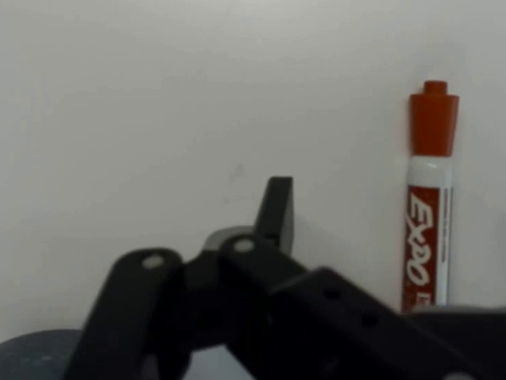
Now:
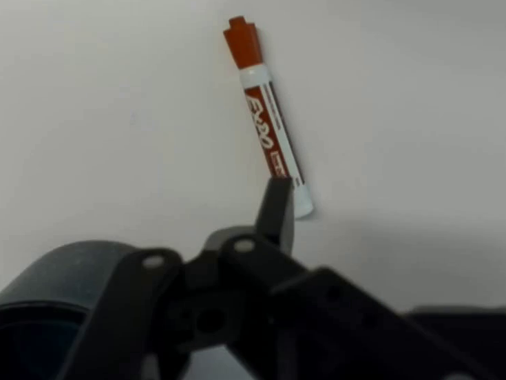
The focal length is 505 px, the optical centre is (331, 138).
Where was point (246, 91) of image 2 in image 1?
[412, 186]
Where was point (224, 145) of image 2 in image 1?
[351, 253]
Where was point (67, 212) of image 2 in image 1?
[90, 275]
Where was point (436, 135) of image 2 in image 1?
out of view
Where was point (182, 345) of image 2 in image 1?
on the gripper
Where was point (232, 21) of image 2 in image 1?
[429, 84]
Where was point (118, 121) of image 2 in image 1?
[218, 168]
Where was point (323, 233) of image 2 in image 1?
out of view
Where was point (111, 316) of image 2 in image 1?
on the gripper
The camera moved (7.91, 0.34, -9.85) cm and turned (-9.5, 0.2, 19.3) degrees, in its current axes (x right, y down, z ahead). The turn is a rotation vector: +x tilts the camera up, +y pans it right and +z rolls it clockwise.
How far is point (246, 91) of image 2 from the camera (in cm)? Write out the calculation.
In image 1: (412, 186)
Lens distortion: small
With the camera's turn undone = (412, 186) rotated by (9.5, -0.2, -19.3) degrees = (408, 74)
Shift in x = 408 - 246 = 162 px
Pixels from centre = 408 - 331 = 77 px
Depth = (focal length · move right - pixels from centre · move ahead) / shift = (505 · 7.91 - 77 · (-9.85)) / 162 = (3994.55 - (-758.45)) / 162 = 4753 / 162 = 29.3 cm
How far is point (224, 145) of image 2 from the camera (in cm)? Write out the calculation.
In image 1: (351, 253)
Lens distortion: small
With the camera's turn undone = (351, 253) rotated by (9.5, -0.2, -19.3) degrees = (371, 157)
Shift in x = 371 - 224 = 147 px
Pixels from centre = 371 - 331 = 40 px
Depth = (focal length · move right - pixels from centre · move ahead) / shift = (505 · 7.91 - 40 · (-9.85)) / 147 = (3994.55 - (-394)) / 147 = 4388.55 / 147 = 29.9 cm
